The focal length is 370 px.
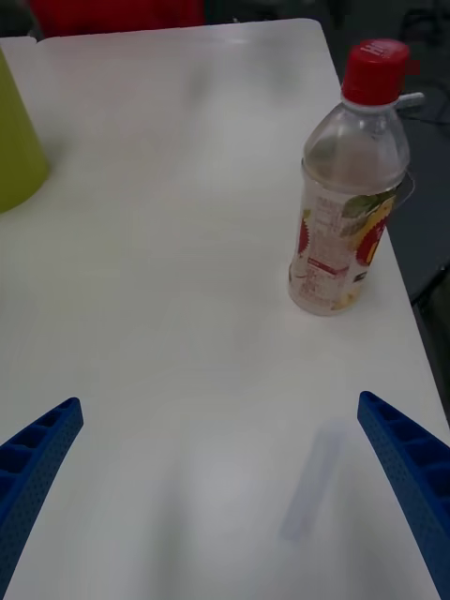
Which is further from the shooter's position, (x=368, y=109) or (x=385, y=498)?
(x=385, y=498)

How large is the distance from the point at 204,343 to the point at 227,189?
215mm

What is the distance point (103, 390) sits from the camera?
316 mm

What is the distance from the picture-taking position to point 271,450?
0.912ft

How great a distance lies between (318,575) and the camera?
23.3 cm

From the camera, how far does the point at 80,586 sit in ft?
0.785

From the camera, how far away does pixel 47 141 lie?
55.4cm

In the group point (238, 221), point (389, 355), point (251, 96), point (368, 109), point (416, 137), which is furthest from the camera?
point (416, 137)

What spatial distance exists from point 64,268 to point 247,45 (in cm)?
58.0

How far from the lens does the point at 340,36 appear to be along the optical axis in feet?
7.541

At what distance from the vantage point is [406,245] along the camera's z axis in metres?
1.343

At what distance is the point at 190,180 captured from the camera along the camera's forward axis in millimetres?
471

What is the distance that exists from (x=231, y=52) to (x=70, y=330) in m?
0.615

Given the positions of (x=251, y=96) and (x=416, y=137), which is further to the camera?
(x=416, y=137)

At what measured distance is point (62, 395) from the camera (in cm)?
31.6

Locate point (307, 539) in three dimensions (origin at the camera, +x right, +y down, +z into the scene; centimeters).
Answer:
(5.6, 15.9, 24.4)

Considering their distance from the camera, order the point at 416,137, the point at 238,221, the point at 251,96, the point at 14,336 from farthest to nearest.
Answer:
the point at 416,137
the point at 251,96
the point at 238,221
the point at 14,336

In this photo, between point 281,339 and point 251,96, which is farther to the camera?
point 251,96

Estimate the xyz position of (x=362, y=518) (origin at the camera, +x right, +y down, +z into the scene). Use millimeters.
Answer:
(94, 147, 248)

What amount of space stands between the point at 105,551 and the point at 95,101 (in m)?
0.637

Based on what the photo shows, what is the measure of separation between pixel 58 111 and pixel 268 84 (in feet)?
1.143

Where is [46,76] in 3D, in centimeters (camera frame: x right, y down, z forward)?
(-33.3, -42.3, 68.5)

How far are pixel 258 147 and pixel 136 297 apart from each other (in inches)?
11.00
